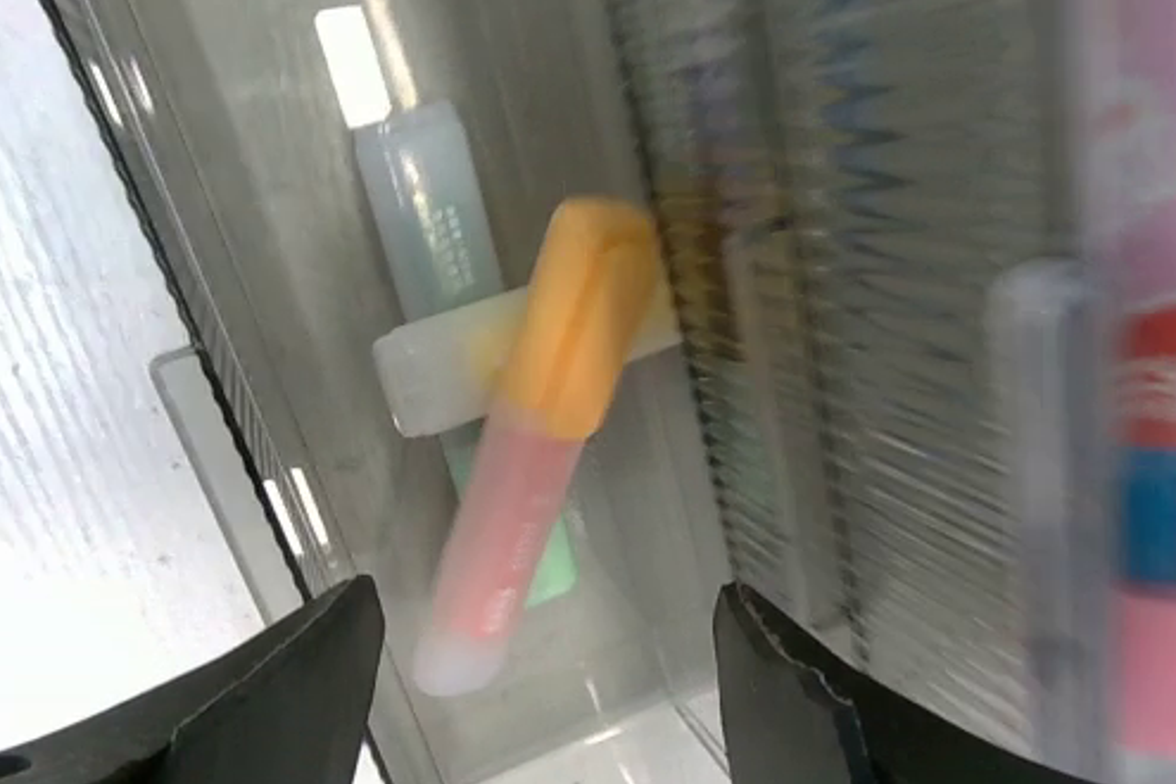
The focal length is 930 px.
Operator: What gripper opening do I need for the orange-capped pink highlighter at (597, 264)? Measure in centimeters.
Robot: 2.1
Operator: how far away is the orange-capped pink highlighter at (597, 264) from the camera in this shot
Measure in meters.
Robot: 0.178
